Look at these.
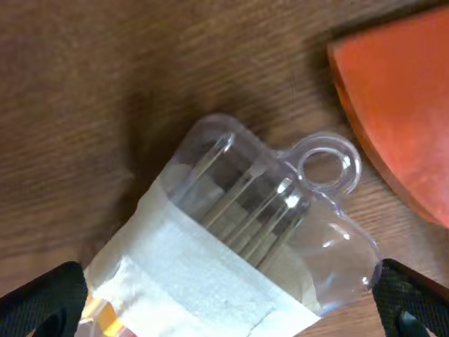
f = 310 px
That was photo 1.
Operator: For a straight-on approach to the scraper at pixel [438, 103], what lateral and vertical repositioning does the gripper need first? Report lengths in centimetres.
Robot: Relative to where the gripper currently aims, the scraper at pixel [438, 103] lies 6.3 centimeters to the right and 5.0 centimeters up.
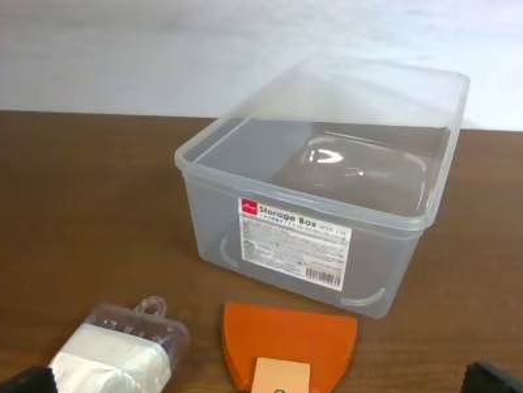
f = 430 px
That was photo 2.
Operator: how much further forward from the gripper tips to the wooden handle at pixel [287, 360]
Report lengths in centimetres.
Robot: Projected onto the approach axis, the distance from the fingertips to the wooden handle at pixel [287, 360] comes to 13.9 centimeters.
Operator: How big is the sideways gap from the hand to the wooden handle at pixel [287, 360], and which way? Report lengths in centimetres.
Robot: The sideways correction needed to align the end effector with the wooden handle at pixel [287, 360] is 1.7 centimeters to the right.
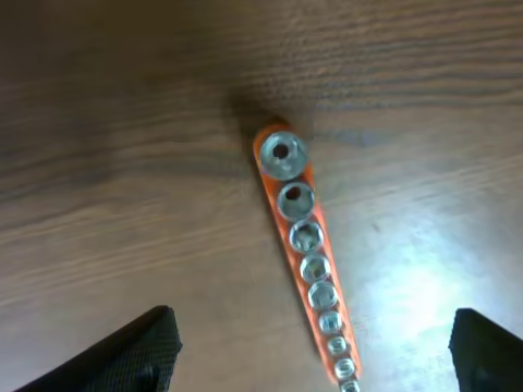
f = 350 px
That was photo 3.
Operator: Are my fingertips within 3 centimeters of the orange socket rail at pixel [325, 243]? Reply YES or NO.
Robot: NO.
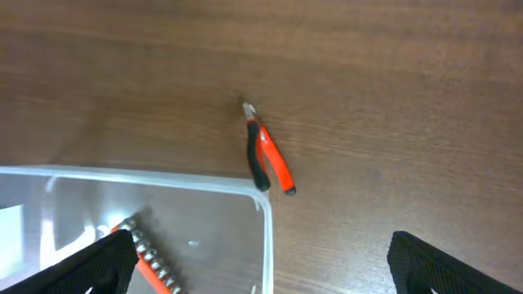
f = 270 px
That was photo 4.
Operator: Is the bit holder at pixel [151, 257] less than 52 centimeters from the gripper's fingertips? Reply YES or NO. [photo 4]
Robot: YES.
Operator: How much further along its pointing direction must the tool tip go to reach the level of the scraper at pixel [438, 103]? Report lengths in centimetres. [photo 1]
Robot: The approach-axis offset between the TCP and the scraper at pixel [438, 103] is 2.0 centimeters.
